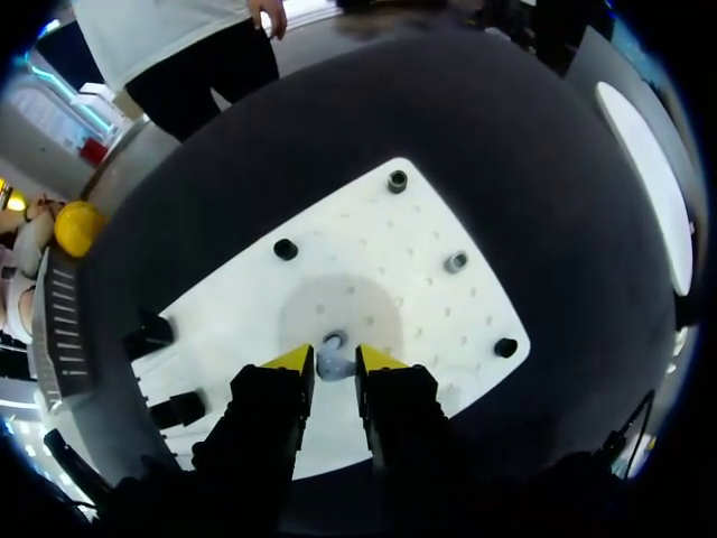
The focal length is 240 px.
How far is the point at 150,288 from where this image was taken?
0.527 feet

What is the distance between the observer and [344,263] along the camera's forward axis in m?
0.137

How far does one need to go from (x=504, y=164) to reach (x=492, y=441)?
199 mm

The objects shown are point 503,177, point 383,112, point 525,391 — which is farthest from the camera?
point 383,112

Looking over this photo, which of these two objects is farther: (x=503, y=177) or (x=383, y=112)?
(x=383, y=112)

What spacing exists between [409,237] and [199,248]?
0.153 m

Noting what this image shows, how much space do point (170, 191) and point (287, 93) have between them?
0.155 m

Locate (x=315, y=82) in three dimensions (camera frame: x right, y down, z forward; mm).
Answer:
(-31, -185, 191)

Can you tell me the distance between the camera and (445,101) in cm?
16.3

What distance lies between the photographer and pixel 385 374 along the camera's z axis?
8.2 cm

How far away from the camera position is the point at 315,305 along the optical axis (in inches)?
5.26

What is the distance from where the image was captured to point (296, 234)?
5.74 inches

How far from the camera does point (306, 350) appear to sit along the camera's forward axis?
0.099m

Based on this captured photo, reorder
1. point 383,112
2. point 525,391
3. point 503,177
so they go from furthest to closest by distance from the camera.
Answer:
point 383,112 > point 503,177 > point 525,391

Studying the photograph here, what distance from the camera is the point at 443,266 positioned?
0.419ft

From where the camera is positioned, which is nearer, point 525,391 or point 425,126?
point 525,391

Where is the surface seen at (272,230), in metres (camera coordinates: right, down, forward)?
(-0.049, -0.021, 0.154)

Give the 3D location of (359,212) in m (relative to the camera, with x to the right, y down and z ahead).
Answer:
(0.008, -0.030, 0.143)

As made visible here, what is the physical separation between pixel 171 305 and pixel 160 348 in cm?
3.8

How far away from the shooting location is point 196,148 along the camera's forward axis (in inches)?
7.67

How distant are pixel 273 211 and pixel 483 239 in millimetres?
141

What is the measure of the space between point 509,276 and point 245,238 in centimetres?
17.8
